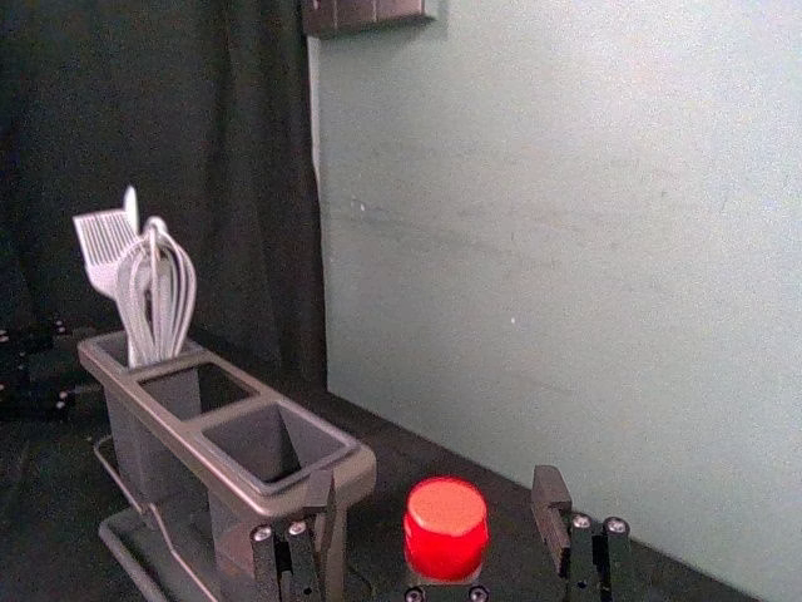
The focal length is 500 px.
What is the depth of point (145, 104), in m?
0.790
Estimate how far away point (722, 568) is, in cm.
65.0
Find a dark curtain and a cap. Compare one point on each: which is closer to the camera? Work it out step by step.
Dark curtain: at (152, 126), depth ≈ 80.4 cm
Cap: at (447, 524), depth ≈ 17.1 cm
Comparison: 17.1 < 80.4
Closer: cap
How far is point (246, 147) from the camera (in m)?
0.897
